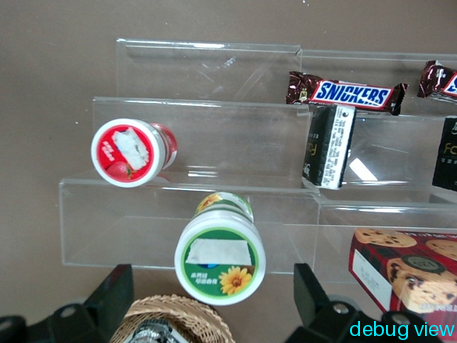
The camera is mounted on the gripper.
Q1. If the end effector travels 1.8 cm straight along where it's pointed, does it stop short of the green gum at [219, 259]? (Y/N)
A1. N

